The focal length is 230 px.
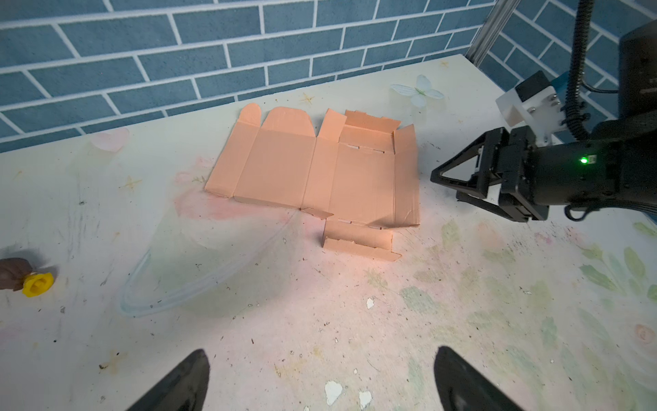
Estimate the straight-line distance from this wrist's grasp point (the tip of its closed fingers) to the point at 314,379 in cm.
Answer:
19.2

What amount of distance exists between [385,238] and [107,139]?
1.495ft

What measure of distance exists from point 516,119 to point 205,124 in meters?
0.453

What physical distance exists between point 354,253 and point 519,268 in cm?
25.0

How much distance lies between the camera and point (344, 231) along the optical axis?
33.7 centimetres

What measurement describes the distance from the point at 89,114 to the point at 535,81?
1.991 ft

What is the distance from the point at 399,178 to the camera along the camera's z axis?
1.265 feet

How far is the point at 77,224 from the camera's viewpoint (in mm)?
302

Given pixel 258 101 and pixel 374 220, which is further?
pixel 258 101

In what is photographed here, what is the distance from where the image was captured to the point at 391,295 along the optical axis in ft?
0.993

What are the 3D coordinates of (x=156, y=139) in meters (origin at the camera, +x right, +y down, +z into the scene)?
(-0.265, -0.130, 0.375)

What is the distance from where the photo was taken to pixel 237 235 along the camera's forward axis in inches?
12.50

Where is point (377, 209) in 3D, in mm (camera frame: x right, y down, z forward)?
(90, -21, 360)

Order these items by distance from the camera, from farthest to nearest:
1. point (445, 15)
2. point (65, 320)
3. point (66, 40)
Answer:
point (445, 15) > point (66, 40) > point (65, 320)

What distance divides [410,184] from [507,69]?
0.515 m

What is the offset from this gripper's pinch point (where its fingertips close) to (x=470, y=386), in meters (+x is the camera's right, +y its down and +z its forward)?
(0.047, -0.005, -0.024)

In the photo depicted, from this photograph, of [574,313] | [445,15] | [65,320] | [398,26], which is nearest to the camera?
[65,320]

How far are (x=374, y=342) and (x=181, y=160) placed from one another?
0.373 m

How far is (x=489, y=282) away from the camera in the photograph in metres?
0.326

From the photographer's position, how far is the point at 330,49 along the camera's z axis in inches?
17.61

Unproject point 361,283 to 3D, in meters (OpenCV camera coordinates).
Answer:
(0.055, 0.073, 0.305)

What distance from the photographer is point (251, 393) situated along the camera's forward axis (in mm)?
242

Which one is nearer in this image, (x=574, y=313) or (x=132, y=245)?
(x=132, y=245)

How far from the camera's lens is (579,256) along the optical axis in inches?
14.26

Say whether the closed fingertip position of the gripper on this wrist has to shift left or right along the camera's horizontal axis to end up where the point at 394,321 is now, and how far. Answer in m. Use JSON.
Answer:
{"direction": "right", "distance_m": 0.095}

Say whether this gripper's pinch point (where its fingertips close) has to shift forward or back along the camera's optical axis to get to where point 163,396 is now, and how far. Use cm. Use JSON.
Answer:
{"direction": "back", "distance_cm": 2.5}

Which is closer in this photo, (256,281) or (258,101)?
(256,281)
